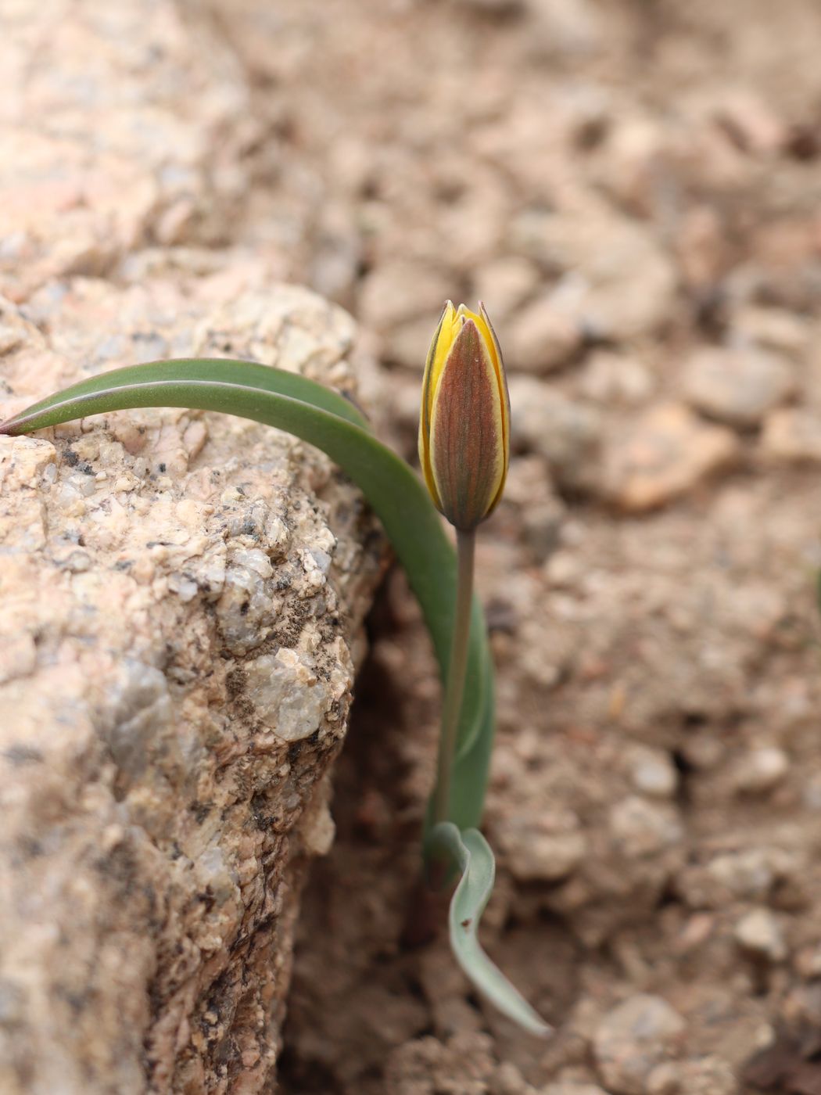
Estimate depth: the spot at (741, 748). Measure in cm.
24 cm.
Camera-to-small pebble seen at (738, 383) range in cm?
About 28 cm.
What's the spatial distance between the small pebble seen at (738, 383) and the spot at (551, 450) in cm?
It's about 4 cm.
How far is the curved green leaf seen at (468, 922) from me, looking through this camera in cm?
The curved green leaf seen at (468, 922) sits about 17 cm away.
